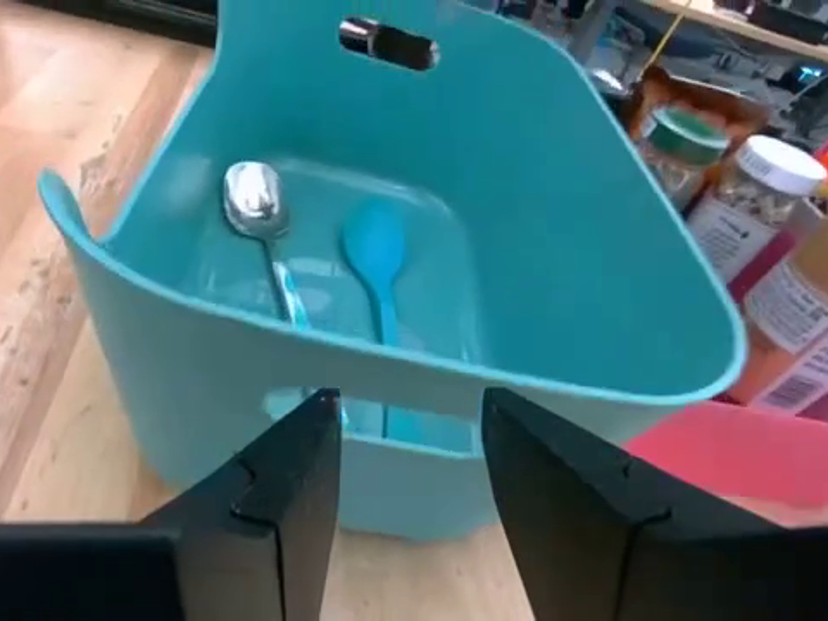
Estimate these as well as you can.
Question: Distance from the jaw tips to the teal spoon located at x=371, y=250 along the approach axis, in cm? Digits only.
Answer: 22.0

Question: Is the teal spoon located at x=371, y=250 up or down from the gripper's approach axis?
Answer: down

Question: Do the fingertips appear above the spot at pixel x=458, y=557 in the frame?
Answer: yes

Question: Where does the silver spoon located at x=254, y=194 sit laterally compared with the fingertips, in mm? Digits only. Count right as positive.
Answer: -70

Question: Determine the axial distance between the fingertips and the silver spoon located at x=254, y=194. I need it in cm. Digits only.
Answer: 22.5

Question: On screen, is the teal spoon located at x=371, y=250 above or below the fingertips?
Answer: above

